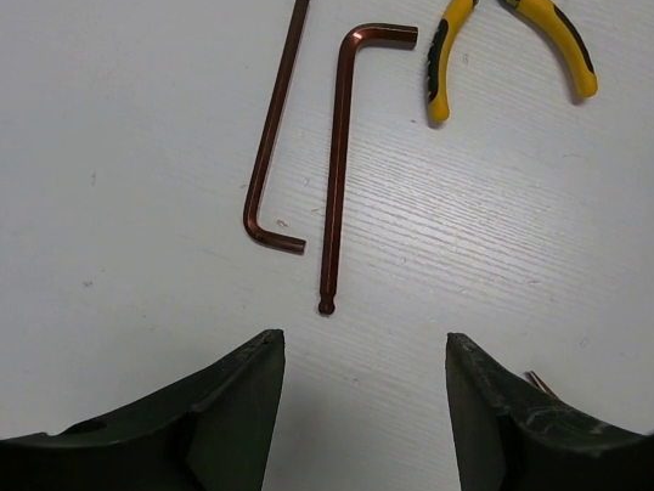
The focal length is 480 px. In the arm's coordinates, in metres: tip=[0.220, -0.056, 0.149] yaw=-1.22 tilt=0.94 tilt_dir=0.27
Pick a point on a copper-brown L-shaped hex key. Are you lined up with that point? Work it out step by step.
Copper-brown L-shaped hex key: pixel (395, 35)
Going straight down, the gripper lands at: (349, 328)
Gap right in the image ≈ 0.027 m
Gap up in the image ≈ 0.175 m
Image right, in the arm's axes = (cos(yaw), sin(yaw)) = (cos(-1.22), sin(-1.22)) = (0.344, -0.939)
Image up, in the arm's axes = (-sin(yaw), cos(yaw)) = (0.939, 0.344)
Move = gap right · image right + gap up · image up = 0.027 · (0.344, -0.939) + 0.175 · (0.939, 0.344) = (0.174, 0.035) m
New position = tip + move = (0.220, -0.056) + (0.174, 0.035) = (0.394, -0.021) m
Distance to move = √(0.174² + 0.035²) = 0.177 m
Lined up (within 0.02 m)? 0.177 ≥ 0.02, so no
